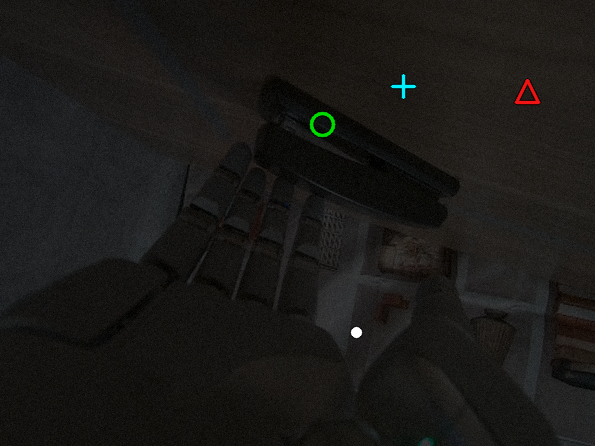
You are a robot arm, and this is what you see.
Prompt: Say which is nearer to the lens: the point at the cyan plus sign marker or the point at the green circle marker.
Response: point at the cyan plus sign marker

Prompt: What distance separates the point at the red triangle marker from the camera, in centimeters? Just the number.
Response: 11.0

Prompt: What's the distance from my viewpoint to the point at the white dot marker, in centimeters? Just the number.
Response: 54.9

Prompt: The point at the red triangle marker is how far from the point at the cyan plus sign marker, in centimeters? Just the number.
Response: 4.6

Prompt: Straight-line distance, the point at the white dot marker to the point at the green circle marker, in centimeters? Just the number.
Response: 47.5

